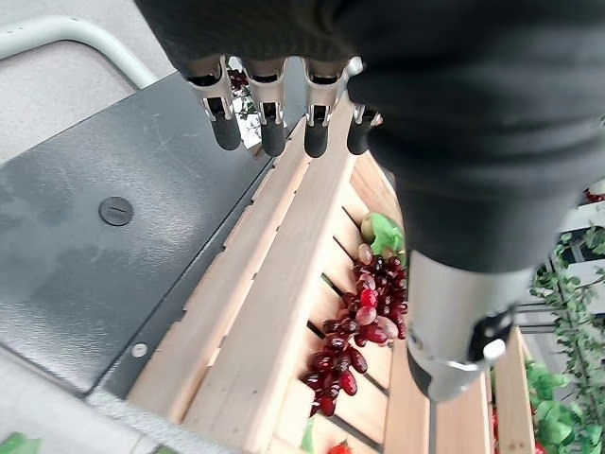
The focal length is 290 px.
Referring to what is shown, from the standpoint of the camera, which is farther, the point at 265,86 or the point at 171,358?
the point at 171,358

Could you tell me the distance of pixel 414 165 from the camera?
6.2 cm

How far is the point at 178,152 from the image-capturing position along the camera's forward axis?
296 mm

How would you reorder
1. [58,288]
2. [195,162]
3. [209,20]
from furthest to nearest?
[195,162], [58,288], [209,20]

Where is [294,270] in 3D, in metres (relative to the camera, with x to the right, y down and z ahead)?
(-0.010, 0.019, 0.201)

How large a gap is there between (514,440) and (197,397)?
690mm

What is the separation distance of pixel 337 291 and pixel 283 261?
0.192m

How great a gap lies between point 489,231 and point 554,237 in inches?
0.65

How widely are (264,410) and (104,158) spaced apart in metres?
0.232

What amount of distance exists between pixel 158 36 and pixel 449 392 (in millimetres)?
135

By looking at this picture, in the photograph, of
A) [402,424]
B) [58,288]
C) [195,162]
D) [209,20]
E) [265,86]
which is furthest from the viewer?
[402,424]

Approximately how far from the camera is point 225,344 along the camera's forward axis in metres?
0.190

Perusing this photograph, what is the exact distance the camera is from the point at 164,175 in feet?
0.919

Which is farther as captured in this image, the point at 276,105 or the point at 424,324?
the point at 276,105

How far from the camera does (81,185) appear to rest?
225mm

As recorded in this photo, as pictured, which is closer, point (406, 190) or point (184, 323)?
point (406, 190)

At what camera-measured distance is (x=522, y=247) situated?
6.3 cm

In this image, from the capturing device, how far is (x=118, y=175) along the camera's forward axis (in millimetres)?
249

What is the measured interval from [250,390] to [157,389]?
0.080 m

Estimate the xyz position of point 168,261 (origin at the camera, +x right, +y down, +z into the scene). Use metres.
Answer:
(-0.123, 0.016, 0.263)

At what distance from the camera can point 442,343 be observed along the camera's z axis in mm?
84

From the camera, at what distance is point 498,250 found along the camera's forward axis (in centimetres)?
6.4

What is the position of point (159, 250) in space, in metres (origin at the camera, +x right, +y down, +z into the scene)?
(-0.130, 0.006, 0.260)
